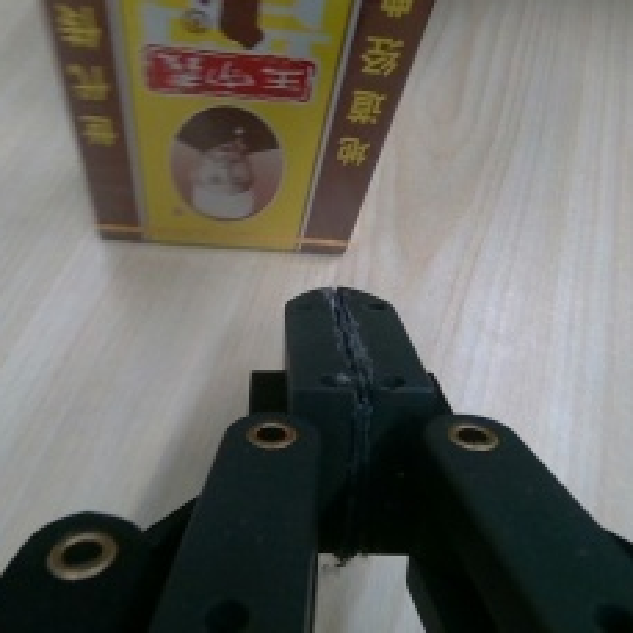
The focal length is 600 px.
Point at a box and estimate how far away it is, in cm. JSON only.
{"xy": [236, 67], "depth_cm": 10.1}
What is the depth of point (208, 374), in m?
0.129
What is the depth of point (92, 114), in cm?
10.9
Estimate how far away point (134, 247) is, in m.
0.142
